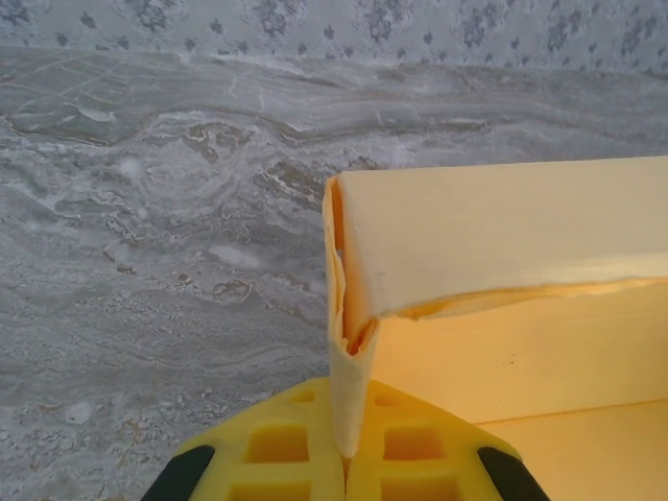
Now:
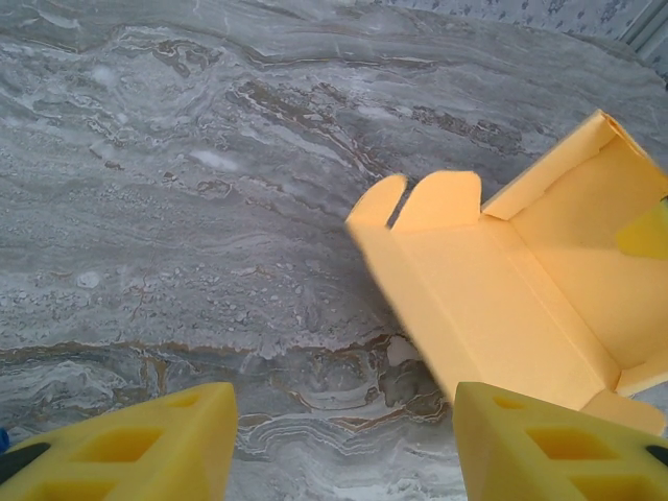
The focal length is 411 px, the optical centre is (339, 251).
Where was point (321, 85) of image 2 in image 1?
[360, 158]
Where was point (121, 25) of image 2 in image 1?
[155, 113]
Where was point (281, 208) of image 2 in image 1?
[306, 312]
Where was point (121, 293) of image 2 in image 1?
[112, 431]
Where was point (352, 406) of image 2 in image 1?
out of view
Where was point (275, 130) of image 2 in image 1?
[304, 216]
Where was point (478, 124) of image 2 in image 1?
hidden
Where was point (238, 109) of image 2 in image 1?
[266, 193]
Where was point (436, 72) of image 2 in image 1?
[492, 133]
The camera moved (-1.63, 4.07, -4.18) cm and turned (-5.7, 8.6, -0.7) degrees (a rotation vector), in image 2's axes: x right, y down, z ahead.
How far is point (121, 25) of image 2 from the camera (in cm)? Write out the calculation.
Match in image 1: (155, 113)
Lens distortion: small
With the camera's turn undone = (155, 113) rotated by (5.7, -8.6, 0.7) degrees = (67, 48)
Disparity in x = 67 - 121 = -54 px
Pixels from centre = 67 - 339 = -272 px
Depth = (focal length * move right - pixels from centre * move ahead) / disparity = (411 * (-1.63) - (-272) * (-4.18)) / (-54) = (-669.93 - 1136.96) / (-54) = -1806.89 / (-54) = 33.5 cm
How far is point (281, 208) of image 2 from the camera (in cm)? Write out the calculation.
Match in image 1: (306, 312)
Lens distortion: small
With the camera's turn undone = (306, 312) rotated by (5.7, -8.6, 0.7) degrees = (243, 271)
Disparity in y = 271 - 208 = 63 px
Pixels from centre = 271 - 251 = 20 px
Depth = (focal length * move down - pixels from centre * move ahead) / disparity = (411 * 4.07 - 20 * (-4.18)) / 63 = (1672.77 - (-83.6)) / 63 = 1756.37 / 63 = 27.9 cm
